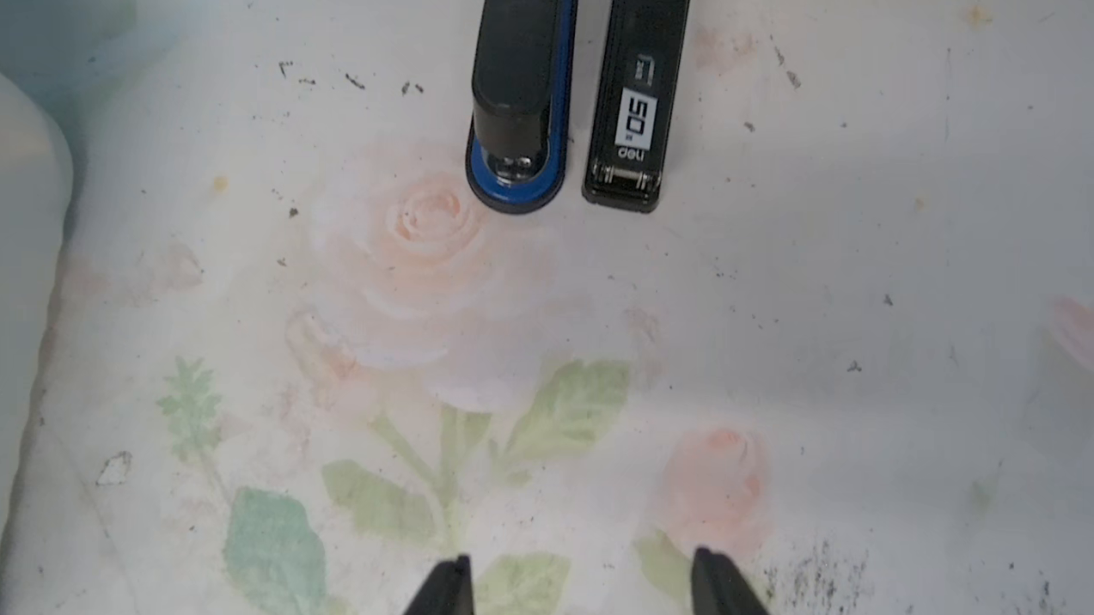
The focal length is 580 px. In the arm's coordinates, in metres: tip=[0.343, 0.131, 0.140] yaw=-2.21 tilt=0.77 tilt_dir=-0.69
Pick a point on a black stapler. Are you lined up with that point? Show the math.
Black stapler: at (655, 10)
Where the gripper would land, going straight down: (548, 500)
Gap right in the image ≈ 0.037 m
Gap up in the image ≈ 0.167 m
Image right, in the arm's axes = (cos(yaw), sin(yaw)) = (cos(-2.21), sin(-2.21)) = (-0.597, -0.803)
Image up, in the arm's axes = (-sin(yaw), cos(yaw)) = (0.803, -0.597)
Move = gap right × image right + gap up × image up = 0.037 × (-0.597, -0.803) + 0.167 × (0.803, -0.597) = (0.112, -0.129) m
Target = tip + move = (0.343, 0.131) + (0.112, -0.129) = (0.455, 0.002) m
Length of the move = √(0.112² + (-0.129)²) = 0.171 m
Lined up (within 0.02 m)? 0.171 ≥ 0.02, so no
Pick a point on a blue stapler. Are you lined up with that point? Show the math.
Blue stapler: at (526, 27)
Where the gripper would land, going straight down: (548, 500)
Gap right in the image ≈ -0.012 m
Gap up in the image ≈ 0.150 m
Image right, in the arm's axes = (cos(yaw), sin(yaw)) = (cos(-2.21), sin(-2.21)) = (-0.597, -0.803)
Image up, in the arm's axes = (-sin(yaw), cos(yaw)) = (0.803, -0.597)
Move = gap right × image right + gap up × image up = -0.012 × (-0.597, -0.803) + 0.150 × (0.803, -0.597) = (0.128, -0.080) m
Target = tip + move = (0.343, 0.131) + (0.128, -0.080) = (0.471, 0.051) m
Length of the move = √(0.128² + (-0.080)²) = 0.151 m
Lined up (within 0.02 m)? 0.151 ≥ 0.02, so no
